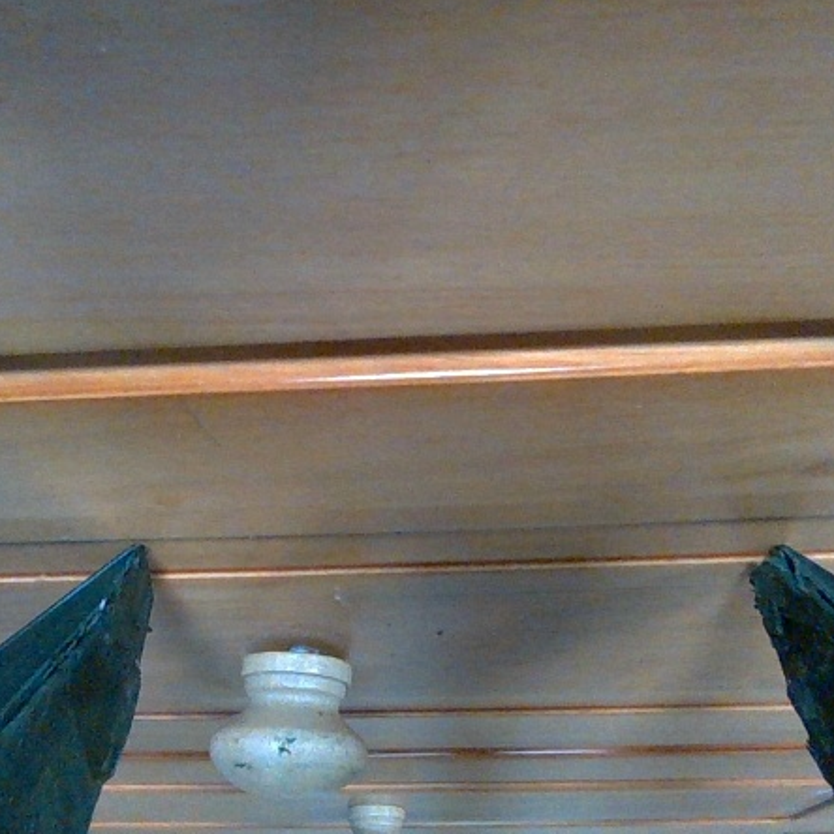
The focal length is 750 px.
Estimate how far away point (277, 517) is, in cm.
9.0
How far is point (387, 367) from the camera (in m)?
0.069
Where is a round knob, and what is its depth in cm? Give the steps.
Pixel: (288, 731)
Edge pixels: (287, 647), (287, 797)
Size in pixels = 797 - 647 = 150 px
Real size ≈ 2.3 cm
Distance = focal length · real size / size in pixels = 750 · 2.3 / 150 = 11.5 cm
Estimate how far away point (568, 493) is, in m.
0.084
